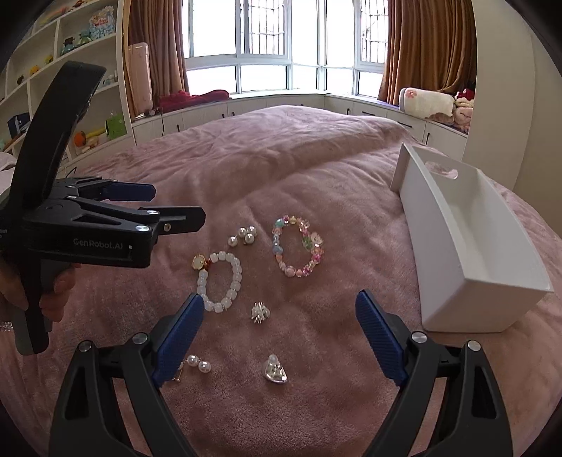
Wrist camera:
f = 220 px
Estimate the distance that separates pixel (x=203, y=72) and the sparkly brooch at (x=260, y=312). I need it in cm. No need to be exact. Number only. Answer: 225
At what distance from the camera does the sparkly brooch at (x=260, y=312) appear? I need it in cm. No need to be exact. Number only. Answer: 20
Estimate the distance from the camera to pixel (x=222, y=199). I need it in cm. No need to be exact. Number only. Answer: 33
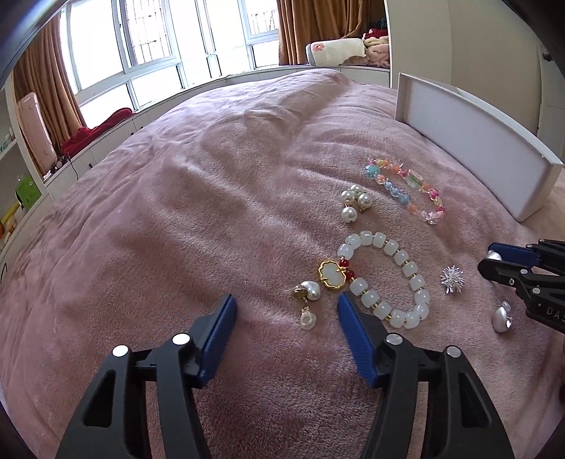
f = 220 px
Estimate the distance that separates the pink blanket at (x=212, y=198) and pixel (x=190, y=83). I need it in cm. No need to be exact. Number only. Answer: 268
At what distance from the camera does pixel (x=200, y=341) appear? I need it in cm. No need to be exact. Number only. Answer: 7
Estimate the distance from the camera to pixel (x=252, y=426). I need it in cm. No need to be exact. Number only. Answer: 7
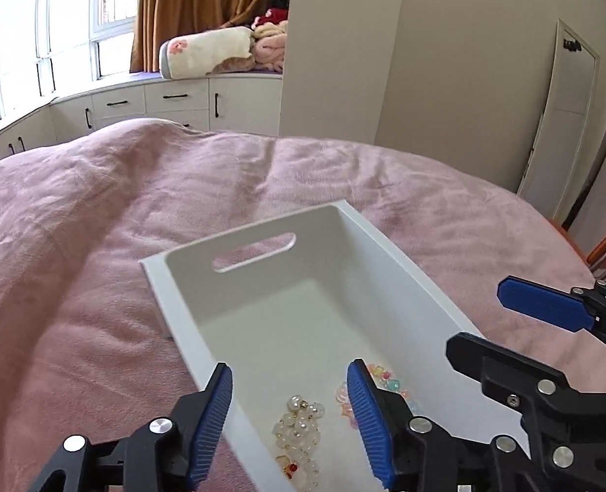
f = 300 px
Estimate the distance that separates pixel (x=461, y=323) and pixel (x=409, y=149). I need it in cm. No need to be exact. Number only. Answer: 115
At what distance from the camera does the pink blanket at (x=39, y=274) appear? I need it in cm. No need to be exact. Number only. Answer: 23
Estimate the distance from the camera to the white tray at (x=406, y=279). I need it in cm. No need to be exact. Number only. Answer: 22
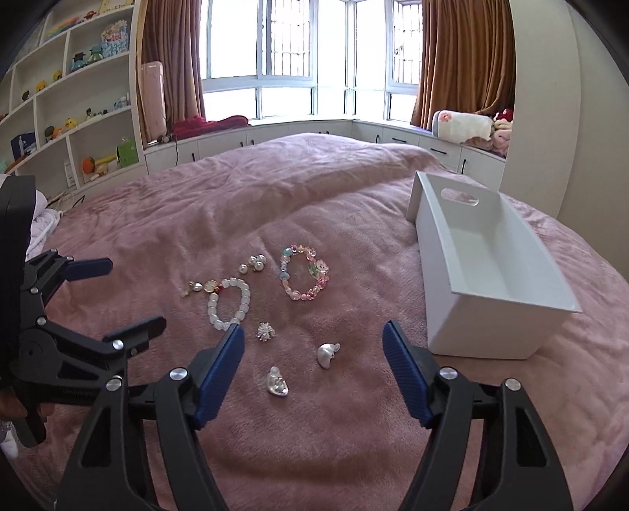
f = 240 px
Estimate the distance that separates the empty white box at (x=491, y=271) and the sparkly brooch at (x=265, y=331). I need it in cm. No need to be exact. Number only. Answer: 35
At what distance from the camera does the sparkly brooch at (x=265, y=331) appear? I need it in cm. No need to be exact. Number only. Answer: 24
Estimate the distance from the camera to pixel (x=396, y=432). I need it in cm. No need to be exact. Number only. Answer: 16
